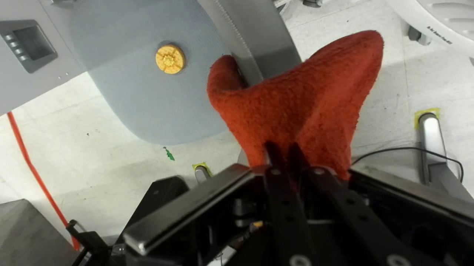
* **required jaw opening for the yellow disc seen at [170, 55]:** 3.0 in.
